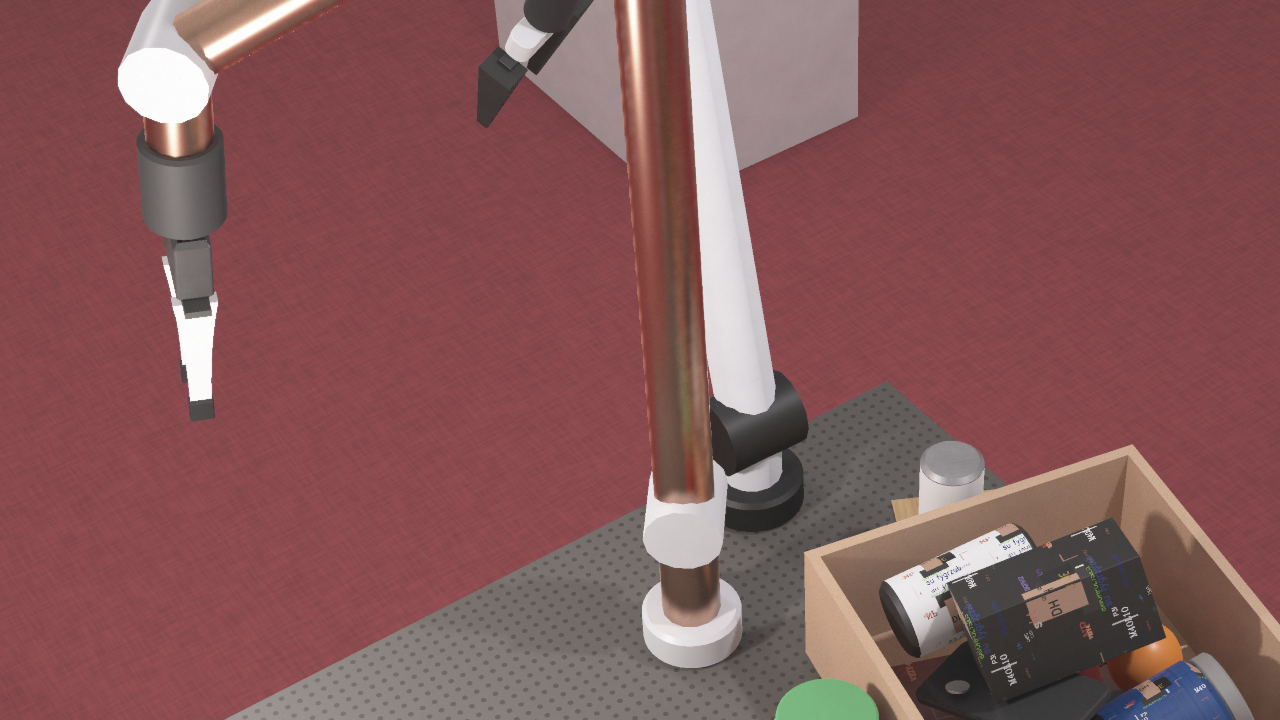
What distance separates the box seen at <1057, 610> from the camera in metres? Answer: 1.85
What distance separates the coin seen at <957, 687> from the camera in metres? Answer: 1.91
What distance separates the spot at <1134, 511> from the camera in metres? Answer: 2.05
What distance separates the phone seen at <1030, 705> from the camera in metres? Answer: 1.87
What distance separates the spot at <158, 112> from the camera in metres? Answer: 1.71
